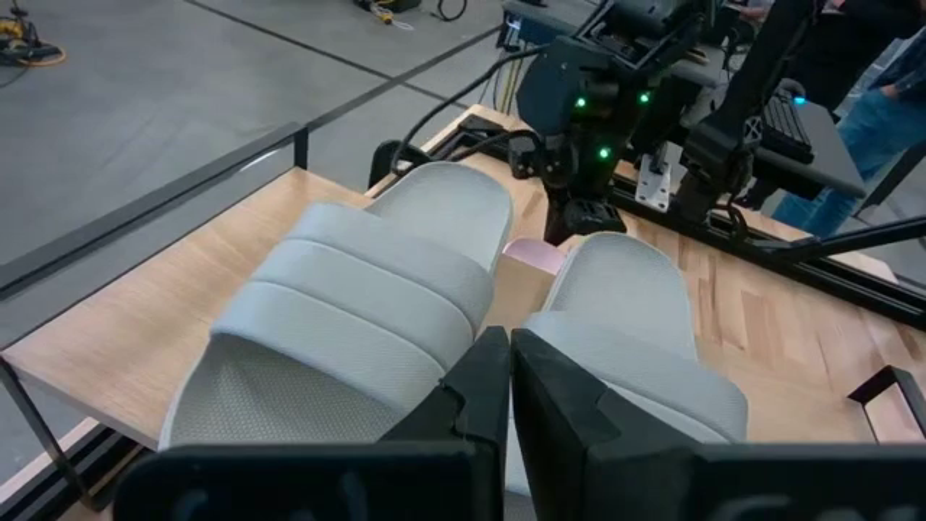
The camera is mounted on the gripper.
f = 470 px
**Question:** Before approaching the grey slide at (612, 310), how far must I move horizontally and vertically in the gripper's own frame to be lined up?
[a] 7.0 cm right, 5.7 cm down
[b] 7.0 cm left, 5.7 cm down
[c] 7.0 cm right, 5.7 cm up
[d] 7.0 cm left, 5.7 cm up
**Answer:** a

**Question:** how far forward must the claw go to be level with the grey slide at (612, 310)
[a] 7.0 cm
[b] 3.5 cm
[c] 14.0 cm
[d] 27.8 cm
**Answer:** c

